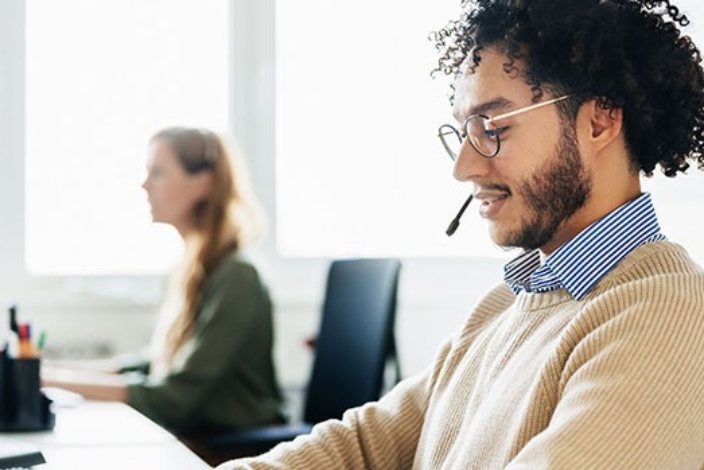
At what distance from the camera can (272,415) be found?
2.97 m

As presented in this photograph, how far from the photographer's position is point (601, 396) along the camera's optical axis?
103 centimetres

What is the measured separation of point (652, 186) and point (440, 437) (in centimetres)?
146

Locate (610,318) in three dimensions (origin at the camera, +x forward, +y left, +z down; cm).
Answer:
(114, -24, 8)

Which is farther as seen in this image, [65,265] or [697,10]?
[65,265]

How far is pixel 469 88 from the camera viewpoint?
54.1 inches

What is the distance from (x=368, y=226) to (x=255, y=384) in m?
1.20

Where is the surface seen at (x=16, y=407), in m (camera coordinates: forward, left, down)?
(1.98, 0.57, 0.29)

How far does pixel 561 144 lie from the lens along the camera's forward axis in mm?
1322

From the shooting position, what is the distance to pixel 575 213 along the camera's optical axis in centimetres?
132

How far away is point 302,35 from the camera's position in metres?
4.04

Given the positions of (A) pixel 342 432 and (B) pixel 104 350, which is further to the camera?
(B) pixel 104 350

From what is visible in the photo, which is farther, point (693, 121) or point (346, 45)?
point (346, 45)

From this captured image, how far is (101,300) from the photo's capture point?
12.3 feet

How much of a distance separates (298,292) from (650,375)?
2.94m

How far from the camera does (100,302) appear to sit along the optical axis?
3749 millimetres

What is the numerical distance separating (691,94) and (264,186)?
2.73 m

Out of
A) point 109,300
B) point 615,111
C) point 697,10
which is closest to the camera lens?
point 615,111

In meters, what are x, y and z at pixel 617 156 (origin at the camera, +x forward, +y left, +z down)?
(1.35, -0.29, -0.09)

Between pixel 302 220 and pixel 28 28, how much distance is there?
1096mm

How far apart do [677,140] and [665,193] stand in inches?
47.2

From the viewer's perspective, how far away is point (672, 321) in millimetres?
1077

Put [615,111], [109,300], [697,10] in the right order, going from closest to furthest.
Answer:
1. [615,111]
2. [697,10]
3. [109,300]
